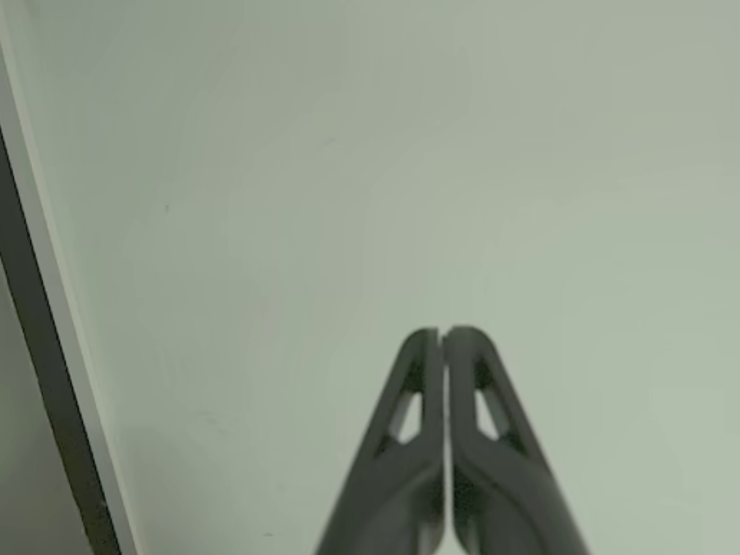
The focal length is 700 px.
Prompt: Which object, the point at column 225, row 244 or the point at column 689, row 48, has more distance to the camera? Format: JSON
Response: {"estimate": "point at column 225, row 244"}

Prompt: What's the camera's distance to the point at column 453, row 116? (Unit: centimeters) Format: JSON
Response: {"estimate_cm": 67.5}

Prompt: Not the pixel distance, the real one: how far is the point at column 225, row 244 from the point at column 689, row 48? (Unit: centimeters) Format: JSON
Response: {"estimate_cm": 50.0}

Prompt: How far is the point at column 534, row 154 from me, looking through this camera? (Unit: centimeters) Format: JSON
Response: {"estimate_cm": 68.3}

